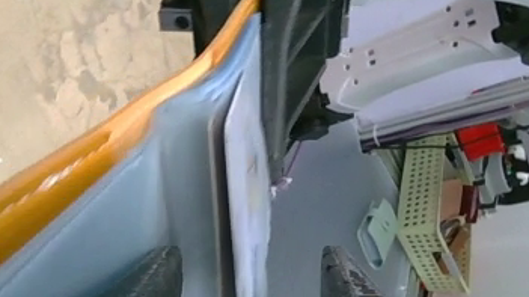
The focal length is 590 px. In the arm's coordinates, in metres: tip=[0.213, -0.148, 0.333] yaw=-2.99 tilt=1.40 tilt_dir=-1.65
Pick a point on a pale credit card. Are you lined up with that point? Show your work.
Pale credit card: at (246, 163)
Spot straight below the gripper: (236, 262)
Offset right in the picture ≈ -0.005 m
Offset up in the picture ≈ 0.025 m
Picture right, in the arm's axes = (cos(yaw), sin(yaw)) = (cos(-2.99), sin(-2.99)) = (-0.989, -0.151)
Picture up, in the arm's axes = (-sin(yaw), cos(yaw)) = (0.151, -0.989)
Move = offset right × picture right + offset up × picture up = -0.005 × (-0.989, -0.151) + 0.025 × (0.151, -0.989) = (0.009, -0.024) m
Target = tip + move = (0.213, -0.148) + (0.009, -0.024) = (0.222, -0.172) m
Distance to move = √(0.009² + (-0.024)²) = 0.026 m
Lined up (within 0.02 m)? 0.026 ≥ 0.02, so no
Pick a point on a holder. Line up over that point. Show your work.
Holder: at (21, 231)
Spot straight below the gripper: (236, 262)
Offset right in the picture ≈ -0.063 m
Offset up in the picture ≈ -0.011 m (as if seen from straight overhead; perspective puts the point's pixel above the landing spot)
Picture right, in the arm's axes = (cos(yaw), sin(yaw)) = (cos(-2.99), sin(-2.99)) = (-0.989, -0.151)
Picture up, in the arm's axes = (-sin(yaw), cos(yaw)) = (0.151, -0.989)
Move = offset right × picture right + offset up × picture up = -0.063 × (-0.989, -0.151) + (-0.011) × (0.151, -0.989) = (0.061, 0.020) m
Target = tip + move = (0.213, -0.148) + (0.061, 0.020) = (0.274, -0.128) m
Distance to move = √(0.061² + 0.020²) = 0.064 m
Lined up before the move (within 0.02 m)? 0.064 ≥ 0.02, so no
